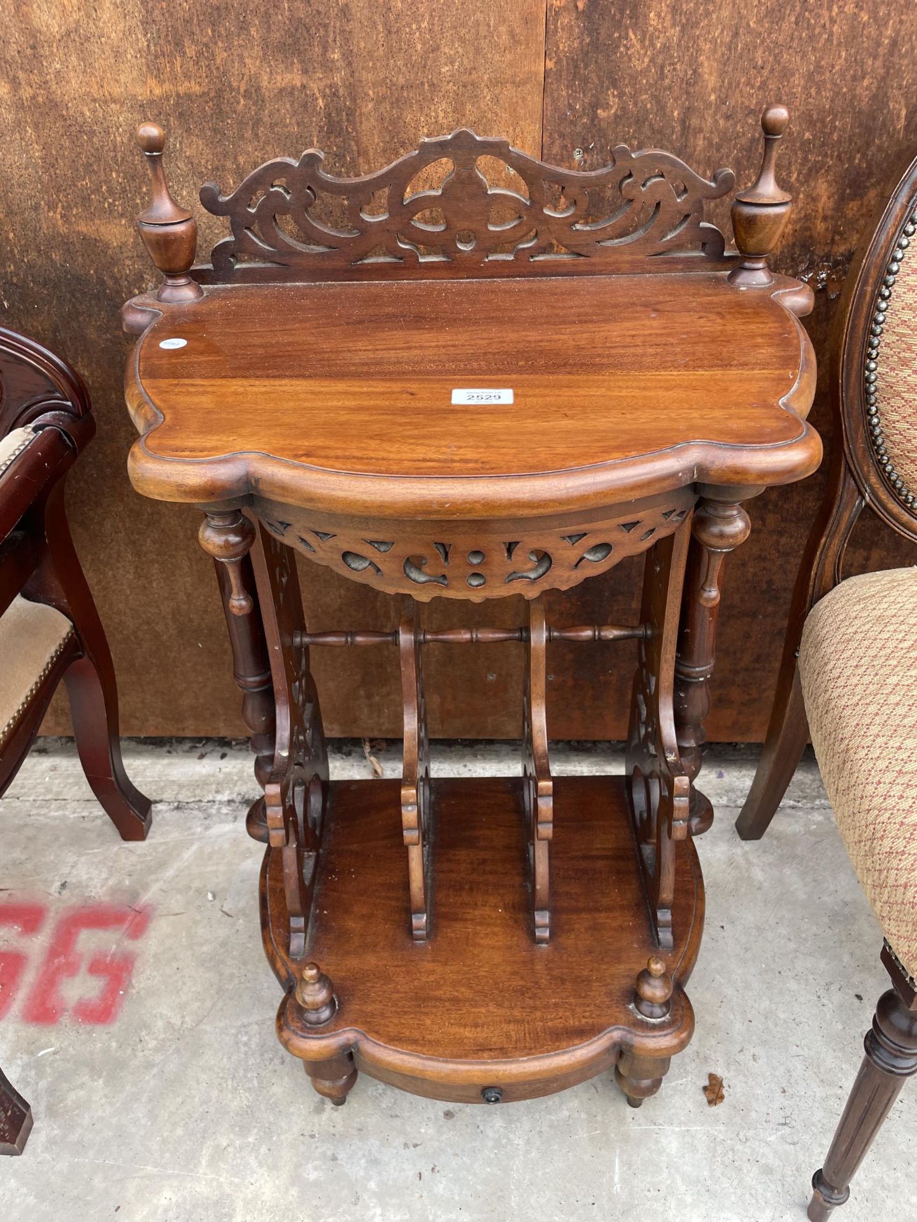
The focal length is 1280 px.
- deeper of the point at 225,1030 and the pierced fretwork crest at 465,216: point at 225,1030
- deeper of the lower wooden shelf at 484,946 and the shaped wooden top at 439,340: lower wooden shelf
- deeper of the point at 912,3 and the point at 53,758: point at 53,758
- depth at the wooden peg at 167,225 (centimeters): 107.9
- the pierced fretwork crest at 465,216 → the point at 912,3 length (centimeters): 44.0
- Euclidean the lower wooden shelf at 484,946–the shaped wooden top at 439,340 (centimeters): 58.3
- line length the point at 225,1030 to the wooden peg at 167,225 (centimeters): 81.0
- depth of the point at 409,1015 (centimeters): 118.1
